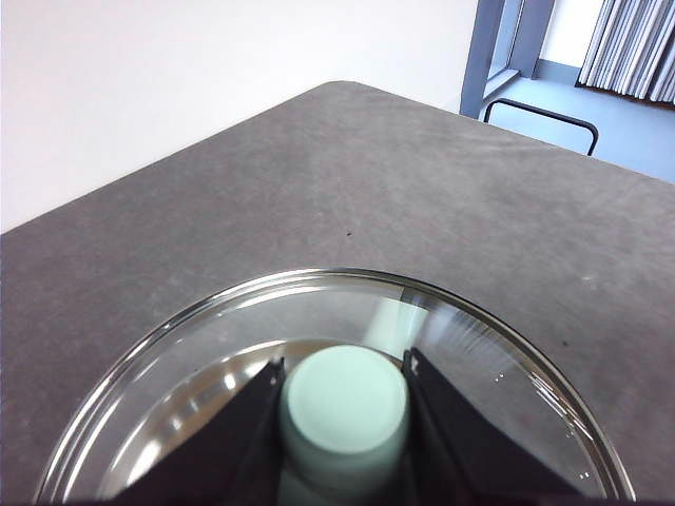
distance camera pixel (x=445, y=338)
[A] 6.9 inches
[B] 11.7 inches
[C] 19.9 inches
A
what depth is pixel (x=589, y=289) at
[A] 19.5 inches
[B] 36.2 inches
A
What's the z-distance of pixel (x=623, y=329) from the camera?
[A] 26.2 inches
[B] 38.2 inches
[C] 55.9 inches
[D] 17.9 inches
D
